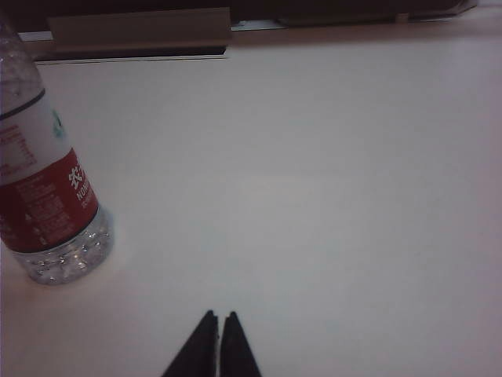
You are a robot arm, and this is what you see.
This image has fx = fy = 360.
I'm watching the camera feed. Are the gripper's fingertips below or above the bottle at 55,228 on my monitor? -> In the image, the gripper's fingertips are below the bottle at 55,228.
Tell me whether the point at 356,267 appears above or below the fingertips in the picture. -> The point at 356,267 appears above the fingertips in the picture.
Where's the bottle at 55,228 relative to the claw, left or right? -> Left, as far as I can tell.
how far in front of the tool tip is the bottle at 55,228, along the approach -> Estimated 11.5 centimeters.
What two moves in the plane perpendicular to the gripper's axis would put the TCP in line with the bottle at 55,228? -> It's 12.0 centimeters left and 5.8 centimeters down in the gripper's frame.
